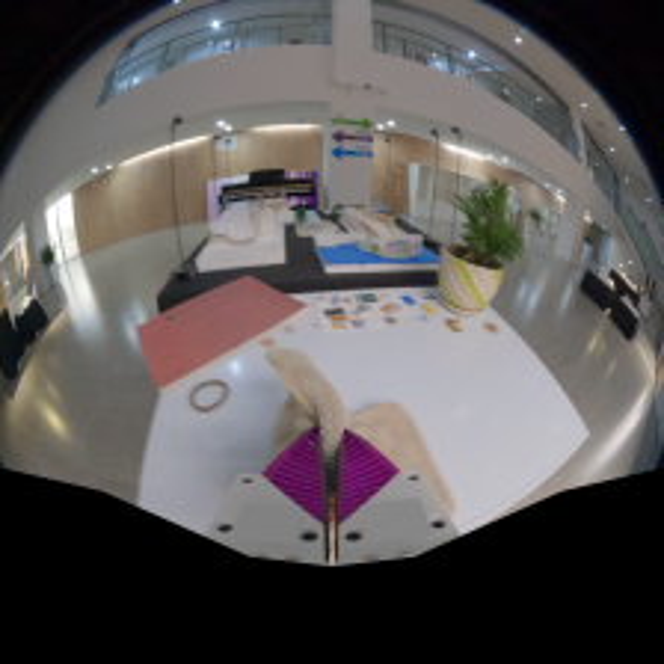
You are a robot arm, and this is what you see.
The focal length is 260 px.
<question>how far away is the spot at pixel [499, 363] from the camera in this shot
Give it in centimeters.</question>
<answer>~47.7 centimeters</answer>
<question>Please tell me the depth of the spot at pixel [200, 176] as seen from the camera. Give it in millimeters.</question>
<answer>~4297 millimeters</answer>
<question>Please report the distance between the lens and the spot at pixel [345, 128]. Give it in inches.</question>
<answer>~105.7 inches</answer>
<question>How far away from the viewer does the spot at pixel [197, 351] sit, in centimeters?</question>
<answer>~47.1 centimeters</answer>
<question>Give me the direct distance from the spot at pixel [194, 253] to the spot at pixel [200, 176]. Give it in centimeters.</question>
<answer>~495.1 centimeters</answer>
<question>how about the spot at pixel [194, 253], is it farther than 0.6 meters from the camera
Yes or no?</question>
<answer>Yes</answer>
